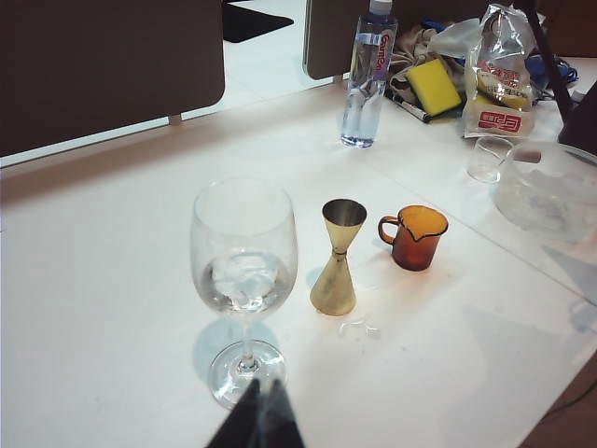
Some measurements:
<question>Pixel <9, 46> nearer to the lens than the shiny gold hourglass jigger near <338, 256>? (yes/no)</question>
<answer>no</answer>
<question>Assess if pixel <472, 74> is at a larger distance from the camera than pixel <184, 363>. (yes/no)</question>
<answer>yes</answer>
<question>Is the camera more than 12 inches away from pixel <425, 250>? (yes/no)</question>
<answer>yes</answer>
